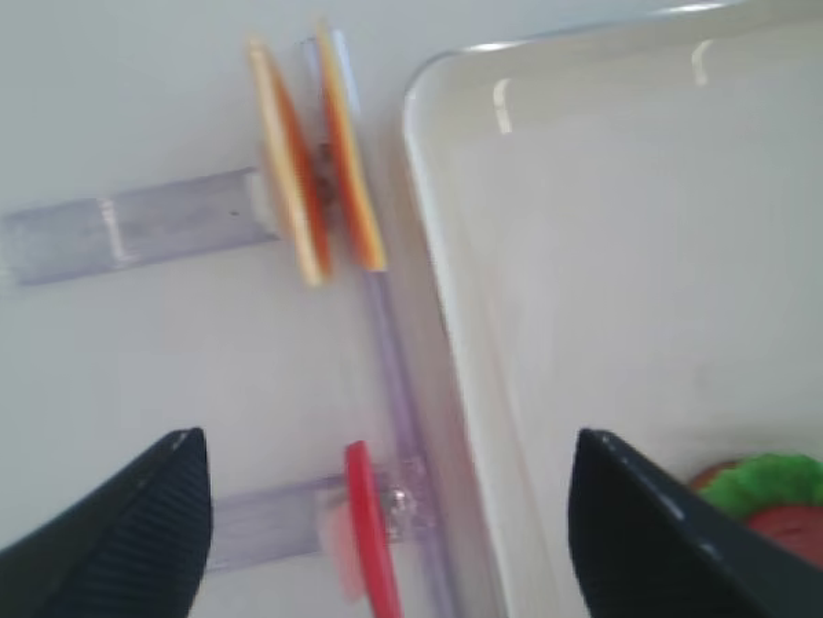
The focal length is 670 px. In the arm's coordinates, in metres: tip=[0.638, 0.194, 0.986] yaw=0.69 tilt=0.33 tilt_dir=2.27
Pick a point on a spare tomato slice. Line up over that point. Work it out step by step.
Spare tomato slice: pixel (370, 551)
Spot straight below the gripper: (383, 340)
Error right in the picture ~ -0.005 m
Error up in the picture ~ -0.066 m
Picture right, in the arm's axes = (cos(yaw), sin(yaw)) = (cos(0.69), sin(0.69)) = (0.771, 0.637)
Picture up, in the arm's axes = (-sin(yaw), cos(yaw)) = (-0.637, 0.771)
Move = error right * picture right + error up * picture up = -0.005 * (0.771, 0.637) + (-0.066) * (-0.637, 0.771) = (0.038, -0.054) m
New position = tip + move = (0.638, 0.194) + (0.038, -0.054) = (0.676, 0.140) m
Distance to move = sqrt(0.038**2 + (-0.054)**2) = 0.066 m
Already lined up (within 0.02 m)? 0.066 >= 0.02, so no
